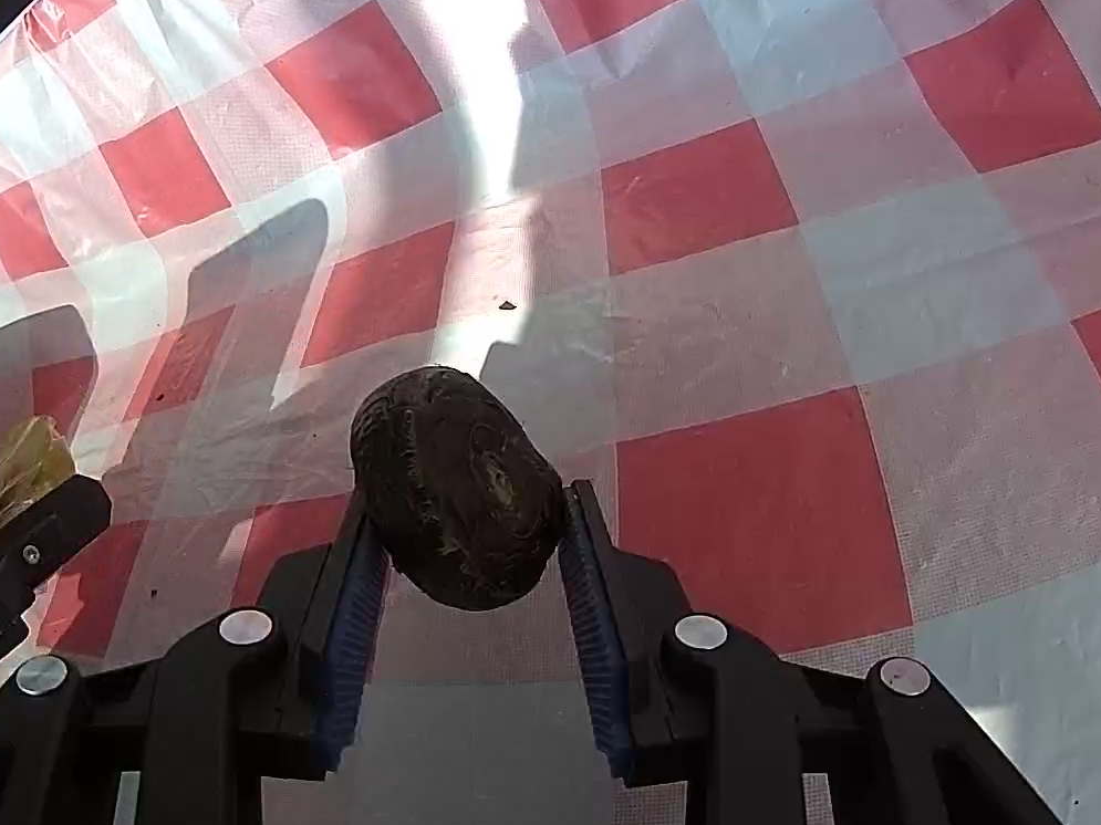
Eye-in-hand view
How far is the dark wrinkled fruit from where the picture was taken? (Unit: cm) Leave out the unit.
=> 9.7
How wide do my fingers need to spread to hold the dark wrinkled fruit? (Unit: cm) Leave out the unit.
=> 4.0
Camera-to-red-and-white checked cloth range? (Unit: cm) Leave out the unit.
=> 19.5
